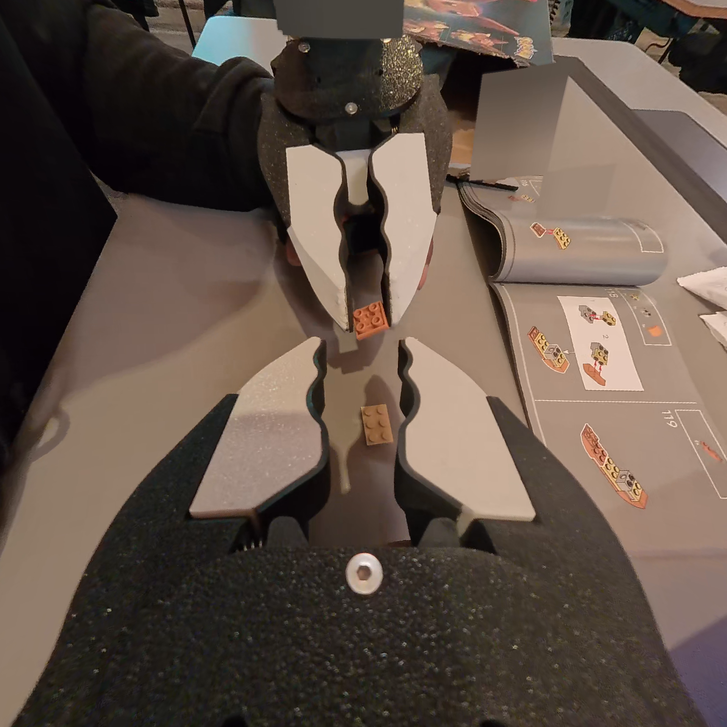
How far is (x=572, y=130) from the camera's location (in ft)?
1.281

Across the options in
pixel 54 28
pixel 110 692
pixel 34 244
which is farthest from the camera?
pixel 54 28

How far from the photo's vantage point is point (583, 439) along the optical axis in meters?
0.190

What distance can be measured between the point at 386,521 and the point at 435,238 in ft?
0.763

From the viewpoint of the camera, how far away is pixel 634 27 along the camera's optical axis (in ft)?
6.917

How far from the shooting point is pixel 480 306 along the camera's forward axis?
0.239 m

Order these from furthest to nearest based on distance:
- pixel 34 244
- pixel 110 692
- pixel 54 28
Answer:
pixel 54 28 > pixel 34 244 > pixel 110 692

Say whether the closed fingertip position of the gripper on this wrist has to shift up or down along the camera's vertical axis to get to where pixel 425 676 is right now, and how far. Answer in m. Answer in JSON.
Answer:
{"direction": "down", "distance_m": 0.050}

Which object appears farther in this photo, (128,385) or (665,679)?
(128,385)

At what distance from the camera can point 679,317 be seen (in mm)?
247

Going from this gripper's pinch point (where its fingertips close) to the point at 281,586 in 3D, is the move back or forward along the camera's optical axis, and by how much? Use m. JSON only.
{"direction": "back", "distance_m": 0.096}

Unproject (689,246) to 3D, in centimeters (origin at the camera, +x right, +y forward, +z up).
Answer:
(31.1, 29.1, 11.2)

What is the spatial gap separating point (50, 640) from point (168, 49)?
38.4 centimetres

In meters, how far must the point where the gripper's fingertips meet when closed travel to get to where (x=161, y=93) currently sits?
0.269

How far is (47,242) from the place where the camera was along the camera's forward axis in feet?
0.648

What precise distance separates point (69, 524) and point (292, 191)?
0.651 ft

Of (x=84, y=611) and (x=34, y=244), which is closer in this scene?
(x=84, y=611)

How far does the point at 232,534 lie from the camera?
0.191ft

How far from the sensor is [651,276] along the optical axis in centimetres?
23.7

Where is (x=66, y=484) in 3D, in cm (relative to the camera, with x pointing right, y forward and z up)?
(-15.7, 16.1, -6.4)

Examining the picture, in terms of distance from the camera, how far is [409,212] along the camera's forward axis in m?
0.141

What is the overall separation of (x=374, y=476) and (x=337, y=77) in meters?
0.205

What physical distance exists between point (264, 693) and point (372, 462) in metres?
0.141

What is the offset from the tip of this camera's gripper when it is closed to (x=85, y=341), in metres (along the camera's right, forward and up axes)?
(-0.184, 0.058, 0.005)

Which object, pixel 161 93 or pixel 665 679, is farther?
pixel 161 93

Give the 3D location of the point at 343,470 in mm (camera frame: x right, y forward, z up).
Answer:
(-12, 174, -61)
